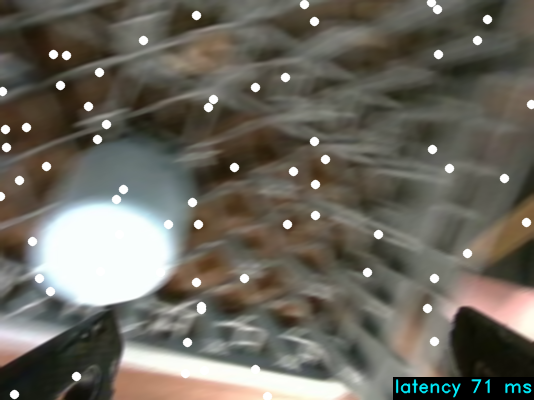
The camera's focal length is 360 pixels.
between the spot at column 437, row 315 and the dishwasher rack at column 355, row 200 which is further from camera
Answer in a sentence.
The dishwasher rack at column 355, row 200 is farther.

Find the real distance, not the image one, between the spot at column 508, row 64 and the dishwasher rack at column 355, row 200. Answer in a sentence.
It's about 17.1 centimeters.

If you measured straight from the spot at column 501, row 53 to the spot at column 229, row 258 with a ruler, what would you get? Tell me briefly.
29.0 centimeters

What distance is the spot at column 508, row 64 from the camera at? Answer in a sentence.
It's 28.8 centimeters away.

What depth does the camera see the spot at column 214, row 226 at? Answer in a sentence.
I'd estimate 30.0 centimeters.

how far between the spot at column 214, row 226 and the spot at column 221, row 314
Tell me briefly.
Roughly 7.8 centimeters in a straight line.

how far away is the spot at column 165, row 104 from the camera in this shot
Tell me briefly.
Somewhere near 26.9 centimeters.

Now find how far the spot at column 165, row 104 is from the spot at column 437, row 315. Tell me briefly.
~26.0 centimeters

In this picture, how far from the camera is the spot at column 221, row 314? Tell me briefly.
Close to 31.3 centimeters.

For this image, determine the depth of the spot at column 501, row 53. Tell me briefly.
About 29.4 centimeters from the camera.

